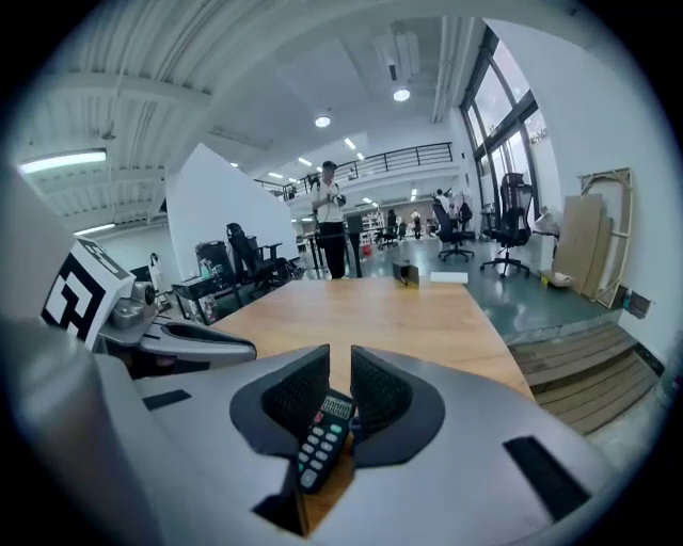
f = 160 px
[request] The point at (x=237, y=245) or the point at (x=438, y=149), farther from camera? Answer in a sentence.
[reply] The farther one is the point at (x=438, y=149).
[request] The point at (x=432, y=306) or the point at (x=195, y=284), farther from camera? Answer in a sentence.
[reply] The farther one is the point at (x=195, y=284).
[request] The point at (x=191, y=247) or the point at (x=244, y=190), farther from camera? Answer in a sentence.
[reply] The farther one is the point at (x=244, y=190).
[request] What's the depth of the point at (x=333, y=306) in this frame? Answer in a sentence.
[reply] Its depth is about 2.0 feet.
